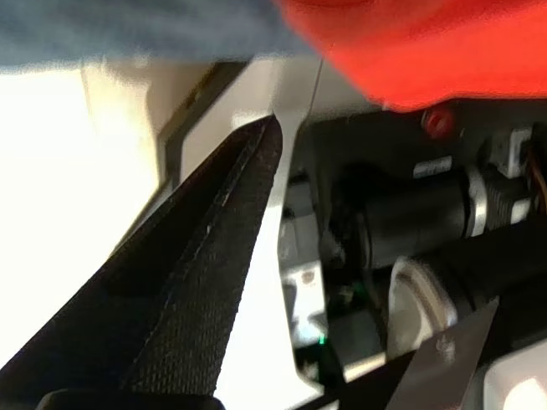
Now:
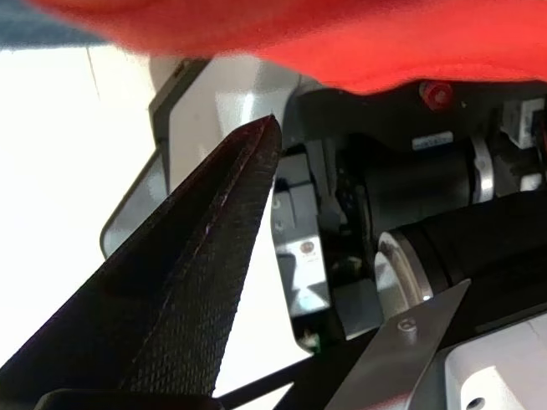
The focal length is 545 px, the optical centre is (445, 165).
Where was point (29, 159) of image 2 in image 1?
[12, 192]
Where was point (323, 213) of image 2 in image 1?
[322, 243]
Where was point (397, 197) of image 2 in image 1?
[397, 226]
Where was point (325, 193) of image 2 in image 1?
[323, 225]
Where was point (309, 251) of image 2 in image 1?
[309, 281]
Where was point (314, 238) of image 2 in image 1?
[314, 268]
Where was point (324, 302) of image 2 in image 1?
[322, 334]
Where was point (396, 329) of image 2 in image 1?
[435, 349]
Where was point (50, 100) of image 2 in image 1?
[38, 132]
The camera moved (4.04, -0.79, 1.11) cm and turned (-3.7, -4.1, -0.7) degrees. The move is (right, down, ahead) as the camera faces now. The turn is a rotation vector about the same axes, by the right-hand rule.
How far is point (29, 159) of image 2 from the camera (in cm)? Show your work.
Same point in image 1: (12, 192)
Lens distortion: too large to triangulate
Depth by eye ≈ 60.9 cm
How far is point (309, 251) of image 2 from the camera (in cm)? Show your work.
Same point in image 1: (309, 281)
Lens distortion: small
Corrected for the turn = (309, 281) rotated by (3.7, 4.1, 0.7) degrees = (350, 242)
Parallax in x = 350 - 309 = 41 px
Pixels from centre = 350 - 445 = -95 px
Depth = (focal length × move right - pixels from centre × move ahead) / parallax = (545 × 4.04 - (-95) × 1.11) / 41 = (2201.8 - (-105.45)) / 41 = 2307.25 / 41 = 56.3 cm
